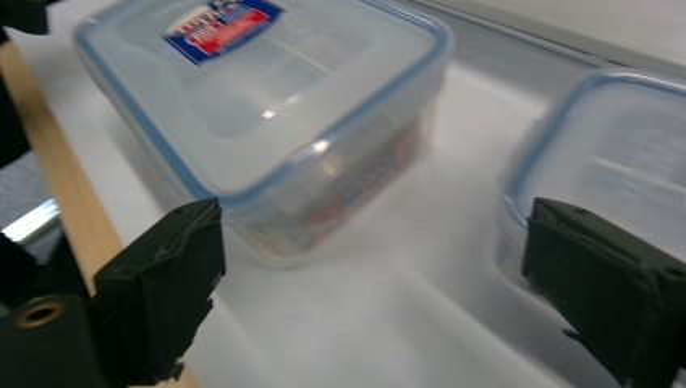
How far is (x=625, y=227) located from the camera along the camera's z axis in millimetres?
105

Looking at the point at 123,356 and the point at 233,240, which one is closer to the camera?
the point at 123,356

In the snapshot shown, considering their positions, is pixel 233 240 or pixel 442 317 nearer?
pixel 442 317

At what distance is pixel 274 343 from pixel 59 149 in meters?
0.23

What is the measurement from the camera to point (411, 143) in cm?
20.1

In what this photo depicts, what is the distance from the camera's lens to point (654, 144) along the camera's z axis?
119 mm

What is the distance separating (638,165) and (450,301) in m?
0.08

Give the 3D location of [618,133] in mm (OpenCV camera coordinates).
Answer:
(98, -21, 123)

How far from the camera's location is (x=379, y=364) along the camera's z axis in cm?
14.4

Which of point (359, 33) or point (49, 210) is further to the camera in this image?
point (49, 210)

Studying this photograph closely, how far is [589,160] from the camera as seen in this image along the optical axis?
11.9cm

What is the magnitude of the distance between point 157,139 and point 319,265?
9.1 centimetres

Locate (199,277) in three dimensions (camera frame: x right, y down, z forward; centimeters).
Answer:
(-3.2, 1.9, 7.8)

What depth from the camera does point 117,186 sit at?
0.734 ft

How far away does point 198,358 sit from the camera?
0.16 meters

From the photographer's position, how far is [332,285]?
165 millimetres

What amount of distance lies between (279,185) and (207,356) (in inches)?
3.66

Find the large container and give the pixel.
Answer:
(267, 105)
